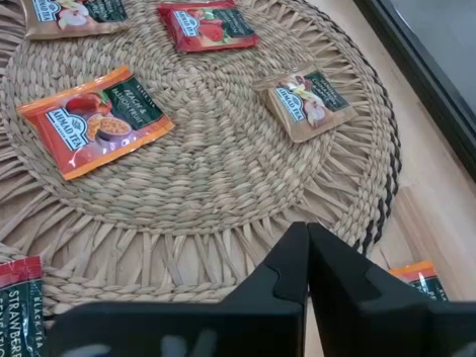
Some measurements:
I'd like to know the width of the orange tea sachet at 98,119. around 0.073 m
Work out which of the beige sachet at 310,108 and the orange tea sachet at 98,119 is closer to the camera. the orange tea sachet
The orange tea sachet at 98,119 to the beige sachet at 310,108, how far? around 0.159 m
